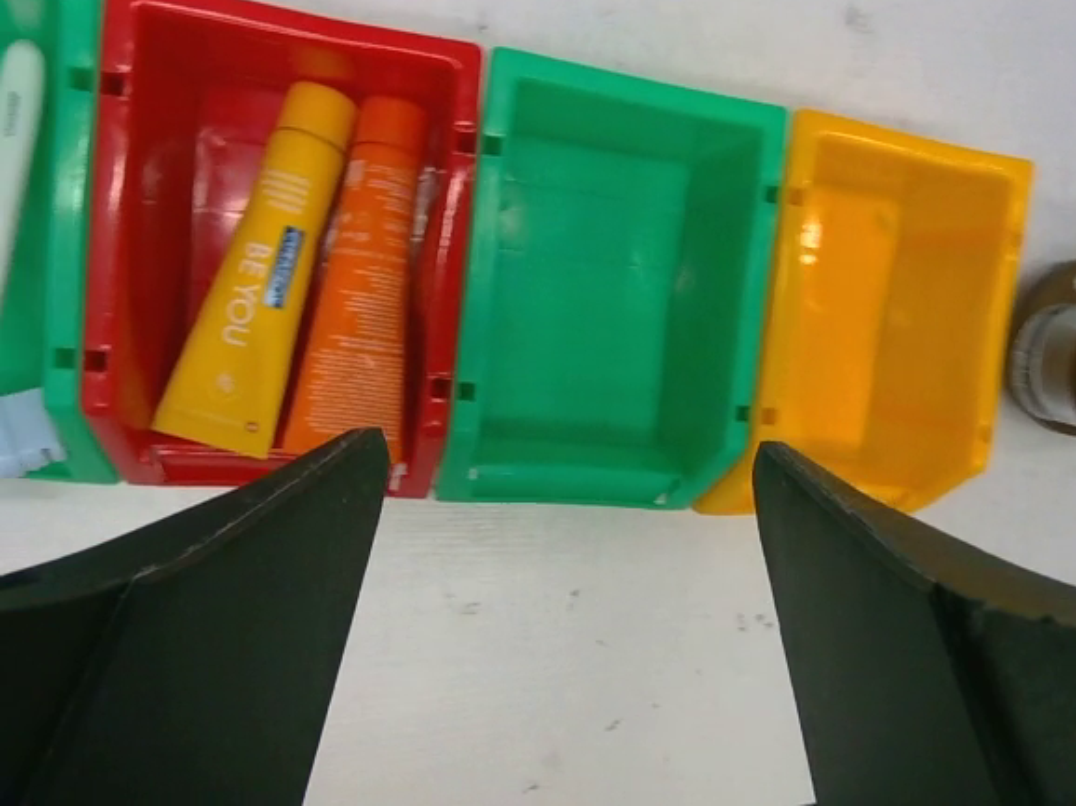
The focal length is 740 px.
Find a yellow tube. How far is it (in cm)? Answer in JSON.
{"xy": [252, 285], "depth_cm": 27.8}
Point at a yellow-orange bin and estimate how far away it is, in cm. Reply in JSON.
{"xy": [894, 304], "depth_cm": 38.6}
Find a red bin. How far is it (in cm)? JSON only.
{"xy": [188, 28], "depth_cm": 23.9}
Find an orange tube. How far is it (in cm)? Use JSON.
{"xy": [363, 285], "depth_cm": 28.8}
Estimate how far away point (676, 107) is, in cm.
27.6
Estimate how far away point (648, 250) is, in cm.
35.9
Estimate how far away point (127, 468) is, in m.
0.268
